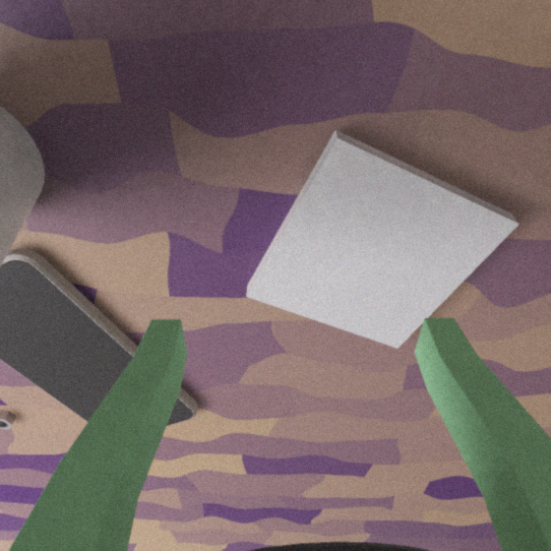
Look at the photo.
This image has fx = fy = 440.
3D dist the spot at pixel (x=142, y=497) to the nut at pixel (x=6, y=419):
14.8 centimetres
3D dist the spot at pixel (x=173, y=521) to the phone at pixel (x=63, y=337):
27.2 centimetres
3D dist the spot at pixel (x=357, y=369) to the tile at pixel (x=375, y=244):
10.2 centimetres
